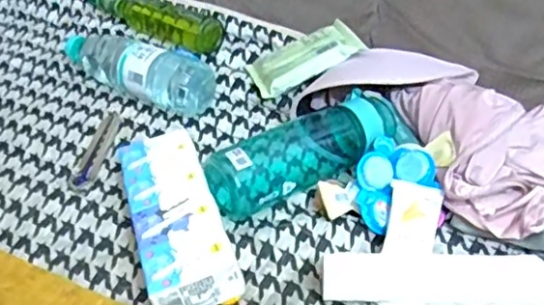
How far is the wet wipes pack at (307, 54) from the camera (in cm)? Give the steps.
Edges: (254, 83), (353, 31)
Physical size ≈ 13.5 cm
Size in the image = sqrt((353 - 254)^2 + (83 - 31)^2) = 112 px
Focal length ≈ 600 px
Depth = focal length * physical size / size in the image = 600 * 13.5 / 112 = 72.3 cm
